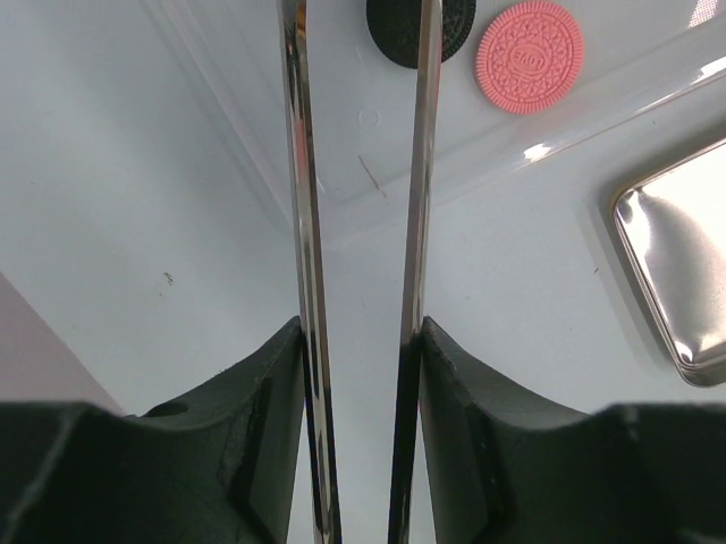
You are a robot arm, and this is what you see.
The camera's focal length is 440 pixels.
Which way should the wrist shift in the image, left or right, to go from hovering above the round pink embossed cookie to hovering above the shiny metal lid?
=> Right
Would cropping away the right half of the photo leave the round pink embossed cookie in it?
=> No
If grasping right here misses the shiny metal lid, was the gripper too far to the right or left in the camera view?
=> Left
